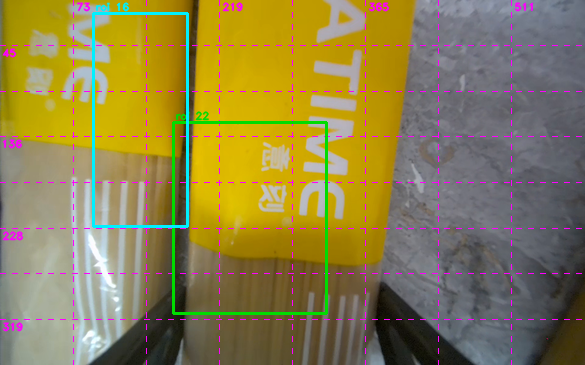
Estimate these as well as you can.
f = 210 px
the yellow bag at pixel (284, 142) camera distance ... 6.9cm
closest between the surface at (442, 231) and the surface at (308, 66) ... the surface at (308, 66)
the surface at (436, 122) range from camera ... 8.9cm
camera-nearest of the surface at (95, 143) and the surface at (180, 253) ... the surface at (95, 143)
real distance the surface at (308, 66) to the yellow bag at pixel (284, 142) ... 2.4cm
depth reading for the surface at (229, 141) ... 7.4cm
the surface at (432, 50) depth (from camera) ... 8.8cm
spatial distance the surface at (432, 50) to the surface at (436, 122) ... 2.9cm
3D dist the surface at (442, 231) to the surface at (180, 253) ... 12.6cm
